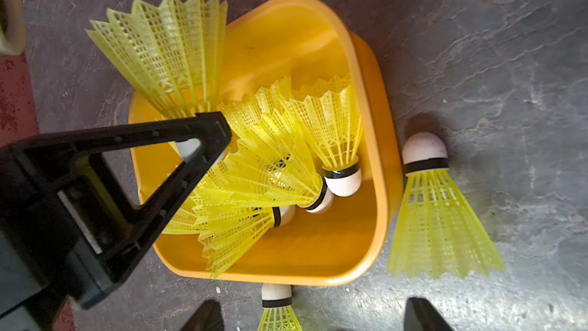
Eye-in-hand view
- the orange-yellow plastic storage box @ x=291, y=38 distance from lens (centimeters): 23.6
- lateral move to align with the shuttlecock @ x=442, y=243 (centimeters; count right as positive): +6.8
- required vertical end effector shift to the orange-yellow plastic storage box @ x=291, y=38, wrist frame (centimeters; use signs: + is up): +4.4
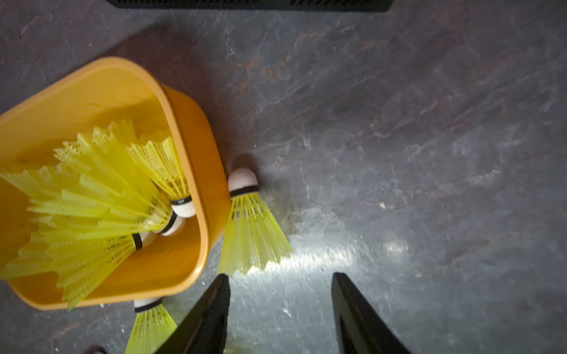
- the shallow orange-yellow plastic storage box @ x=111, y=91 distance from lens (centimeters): 16.3
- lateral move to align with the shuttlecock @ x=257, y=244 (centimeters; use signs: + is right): -1.8
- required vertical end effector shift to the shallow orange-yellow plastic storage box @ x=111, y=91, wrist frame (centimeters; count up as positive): +7.1
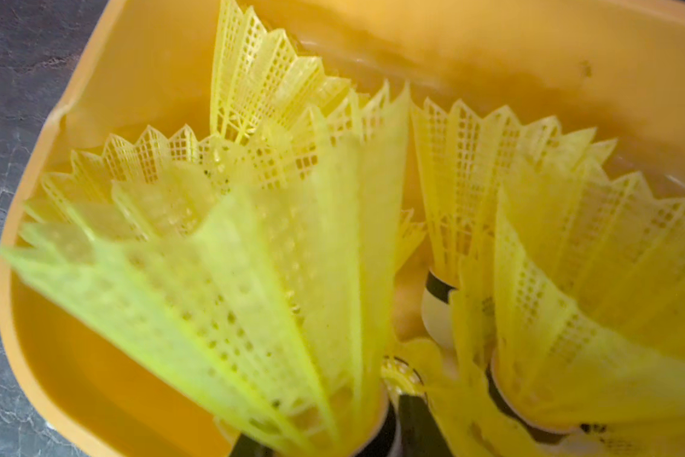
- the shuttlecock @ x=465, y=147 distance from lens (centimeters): 12.0
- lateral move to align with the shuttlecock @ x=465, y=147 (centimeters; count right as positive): +3.6
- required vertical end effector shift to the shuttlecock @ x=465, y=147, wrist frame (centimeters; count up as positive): +4.5
